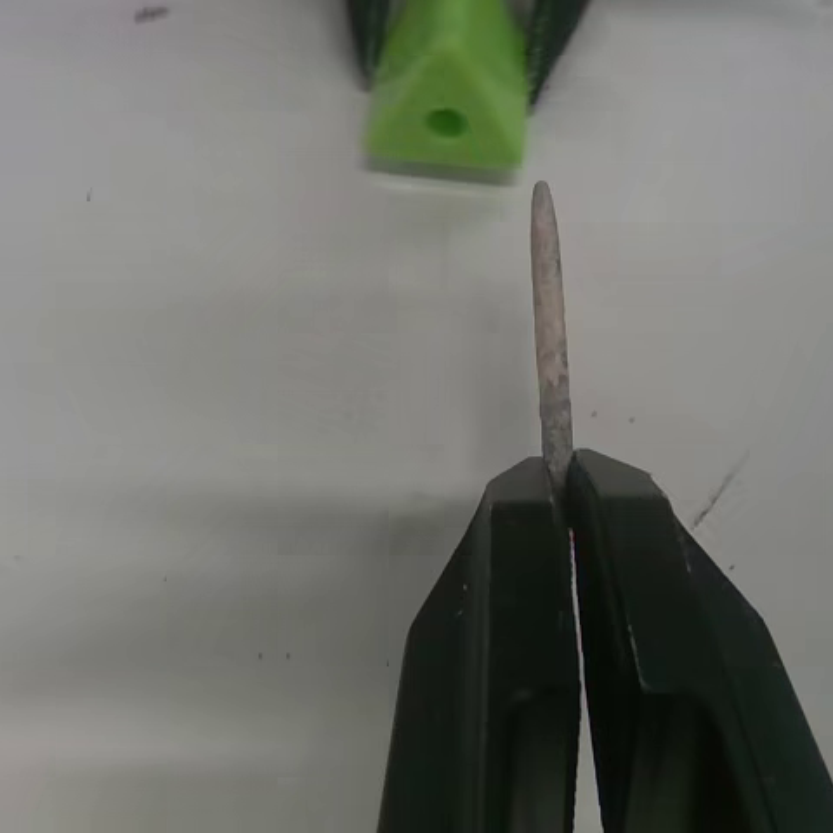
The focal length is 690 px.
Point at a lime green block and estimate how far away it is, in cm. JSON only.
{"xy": [452, 78], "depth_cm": 12.1}
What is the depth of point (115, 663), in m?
0.111
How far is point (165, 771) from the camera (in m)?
0.107
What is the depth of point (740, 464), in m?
0.134
